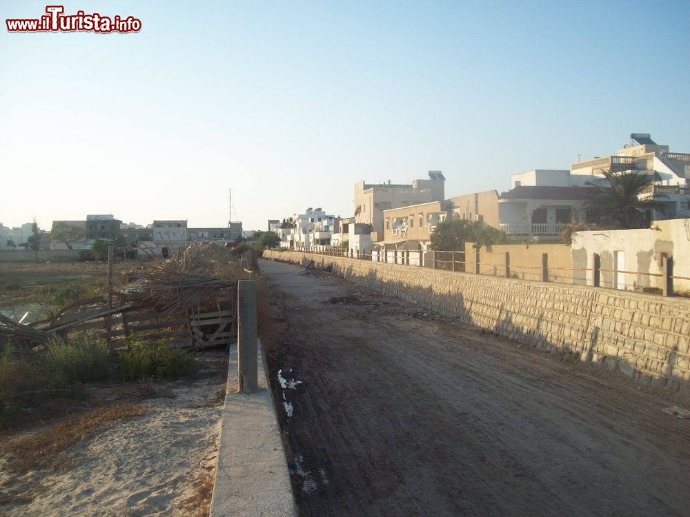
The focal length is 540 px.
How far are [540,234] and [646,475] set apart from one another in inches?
1121

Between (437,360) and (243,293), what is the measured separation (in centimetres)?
597

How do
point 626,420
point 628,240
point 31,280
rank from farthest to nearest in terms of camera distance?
point 31,280
point 628,240
point 626,420

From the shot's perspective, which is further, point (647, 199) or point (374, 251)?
point (374, 251)

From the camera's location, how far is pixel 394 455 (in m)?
6.42

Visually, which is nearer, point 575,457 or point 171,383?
point 575,457

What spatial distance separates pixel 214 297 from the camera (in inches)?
461

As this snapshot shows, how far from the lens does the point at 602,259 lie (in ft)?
62.8

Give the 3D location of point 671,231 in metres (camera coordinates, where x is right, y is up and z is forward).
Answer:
(9.76, 0.82, 16.16)

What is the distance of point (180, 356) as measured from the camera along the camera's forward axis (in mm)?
9133

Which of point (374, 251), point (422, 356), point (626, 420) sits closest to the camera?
point (626, 420)

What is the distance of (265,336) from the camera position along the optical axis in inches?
539

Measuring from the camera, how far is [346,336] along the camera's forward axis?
15938 millimetres

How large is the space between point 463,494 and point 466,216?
106 feet

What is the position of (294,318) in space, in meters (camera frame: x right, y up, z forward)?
(-1.94, -2.31, 20.67)

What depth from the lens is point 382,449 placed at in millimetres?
6645

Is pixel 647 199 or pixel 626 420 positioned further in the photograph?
pixel 647 199

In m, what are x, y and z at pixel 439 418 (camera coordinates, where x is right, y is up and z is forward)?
(1.36, -2.32, 7.81)

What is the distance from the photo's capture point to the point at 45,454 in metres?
5.49

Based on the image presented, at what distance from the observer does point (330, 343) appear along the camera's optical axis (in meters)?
14.8

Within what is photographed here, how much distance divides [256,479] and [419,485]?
77.1 inches

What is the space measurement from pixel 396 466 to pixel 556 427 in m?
2.64

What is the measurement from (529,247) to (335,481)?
55.9ft
